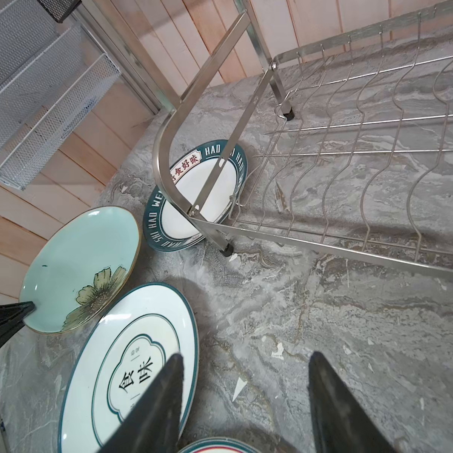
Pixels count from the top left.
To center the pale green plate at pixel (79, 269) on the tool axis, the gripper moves 26.9 cm left and 15.3 cm down.
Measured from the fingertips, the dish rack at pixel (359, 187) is 24.3 cm away.
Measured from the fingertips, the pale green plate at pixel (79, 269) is 40.7 cm away.
